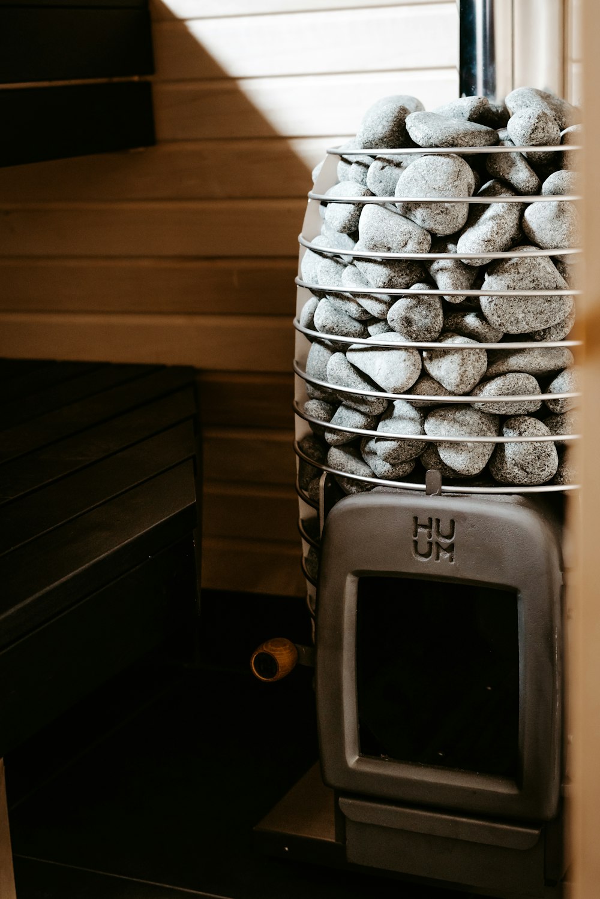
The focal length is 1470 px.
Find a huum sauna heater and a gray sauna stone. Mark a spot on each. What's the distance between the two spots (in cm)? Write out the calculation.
Huum sauna heater: at (431, 611), depth ≈ 176.6 cm
Gray sauna stone: at (448, 131), depth ≈ 169.2 cm
Offset in the image plane ≈ 55.9 cm
Depth offset = 176.6 - 169.2 = 7.4 cm
Distance = sqrt(offset in the image plane^2 + depth offset^2) = sqrt(55.9^2 + 7.4^2) = 56.4 cm
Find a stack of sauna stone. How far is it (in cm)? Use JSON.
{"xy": [453, 307], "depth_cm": 169.9}
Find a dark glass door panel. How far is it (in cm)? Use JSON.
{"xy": [439, 674], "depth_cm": 175.2}
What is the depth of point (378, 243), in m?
1.699
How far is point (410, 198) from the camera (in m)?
1.663
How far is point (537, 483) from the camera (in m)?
1.674
